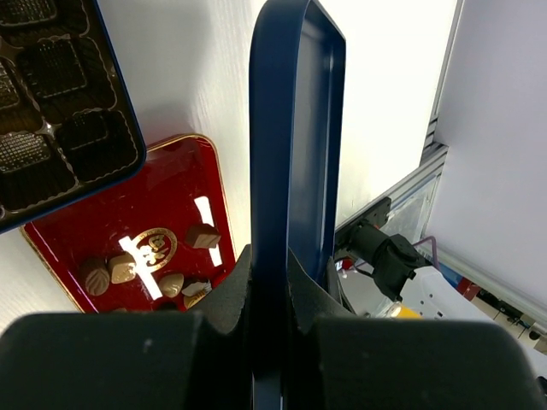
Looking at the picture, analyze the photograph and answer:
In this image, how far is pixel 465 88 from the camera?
64.5 cm

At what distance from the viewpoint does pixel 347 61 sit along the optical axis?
0.402 m

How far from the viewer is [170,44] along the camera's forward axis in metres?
0.263

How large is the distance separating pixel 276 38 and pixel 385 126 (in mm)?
485

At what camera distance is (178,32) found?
26.2cm

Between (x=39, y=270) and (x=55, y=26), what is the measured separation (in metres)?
0.198

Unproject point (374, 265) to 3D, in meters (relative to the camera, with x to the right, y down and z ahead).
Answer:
(0.173, 0.101, 0.578)

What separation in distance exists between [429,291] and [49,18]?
51.5 cm

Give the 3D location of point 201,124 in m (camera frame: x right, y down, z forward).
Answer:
(-0.069, -0.078, 0.316)

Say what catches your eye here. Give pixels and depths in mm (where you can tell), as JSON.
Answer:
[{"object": "chocolate", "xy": [202, 235], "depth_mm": 364}, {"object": "blue lid", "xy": [295, 128]}, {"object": "red tray", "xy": [94, 218], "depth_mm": 290}, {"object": "gridded box", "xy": [60, 85], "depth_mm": 225}]

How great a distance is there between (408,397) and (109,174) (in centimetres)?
24.2

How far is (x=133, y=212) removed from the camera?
31.3 centimetres

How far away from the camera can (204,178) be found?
13.59 inches

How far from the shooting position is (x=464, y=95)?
651mm

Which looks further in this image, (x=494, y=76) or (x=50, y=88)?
(x=494, y=76)

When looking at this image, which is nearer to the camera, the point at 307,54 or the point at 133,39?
the point at 307,54

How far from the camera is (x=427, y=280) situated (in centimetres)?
49.3

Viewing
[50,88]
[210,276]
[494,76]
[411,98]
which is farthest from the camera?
[494,76]
